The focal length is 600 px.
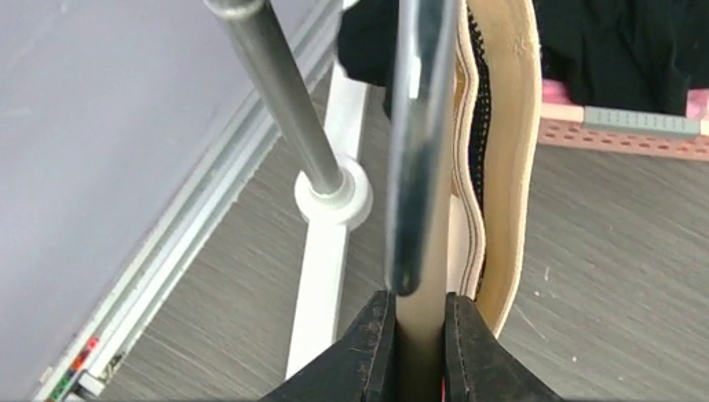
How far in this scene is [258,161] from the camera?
508 millimetres

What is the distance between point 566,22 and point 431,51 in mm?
325

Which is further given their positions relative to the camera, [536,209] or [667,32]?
[536,209]

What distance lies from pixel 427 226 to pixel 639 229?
0.393 meters

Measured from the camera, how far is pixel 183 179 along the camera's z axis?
0.534 m

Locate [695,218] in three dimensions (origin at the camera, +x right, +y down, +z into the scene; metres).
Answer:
(0.272, 0.013, 0.444)

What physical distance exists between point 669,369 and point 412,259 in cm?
38.8

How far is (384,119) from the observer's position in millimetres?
502

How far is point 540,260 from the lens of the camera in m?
0.451

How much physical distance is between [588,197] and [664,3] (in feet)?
0.496

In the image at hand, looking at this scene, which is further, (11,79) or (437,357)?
(11,79)

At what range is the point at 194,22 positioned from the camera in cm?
45.8

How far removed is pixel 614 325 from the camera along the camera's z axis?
428 mm

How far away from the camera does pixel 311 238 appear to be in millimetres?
457

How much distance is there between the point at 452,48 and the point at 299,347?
13.99 inches

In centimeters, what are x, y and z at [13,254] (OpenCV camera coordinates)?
(-22.6, 3.6, 42.2)

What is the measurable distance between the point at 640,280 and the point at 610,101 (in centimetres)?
14.0

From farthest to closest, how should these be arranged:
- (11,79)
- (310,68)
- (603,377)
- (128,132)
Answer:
(310,68) > (128,132) > (603,377) > (11,79)

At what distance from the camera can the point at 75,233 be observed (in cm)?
46.4

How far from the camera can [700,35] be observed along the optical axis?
0.404 m

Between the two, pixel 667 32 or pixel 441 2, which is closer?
pixel 441 2

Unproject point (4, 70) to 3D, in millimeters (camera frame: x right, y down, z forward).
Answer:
(-187, -70, 348)

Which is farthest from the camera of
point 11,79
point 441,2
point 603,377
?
point 603,377
